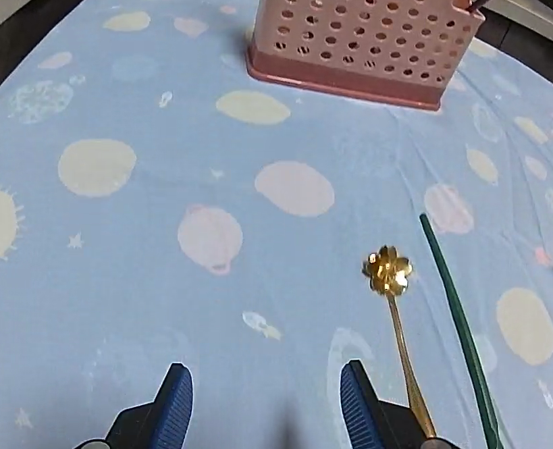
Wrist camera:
Between the surface at [405, 76] and the surface at [172, 138], which is nearer the lens?
=> the surface at [172, 138]
What's the distance to the surface at [416, 170] from the camera position?
=> 29 cm
Could you estimate how far the surface at [21, 337] is from the camera?
=> 16 cm
Work out how far the surface at [105, 150] is from the camera's viewpoint.
=> 24 cm
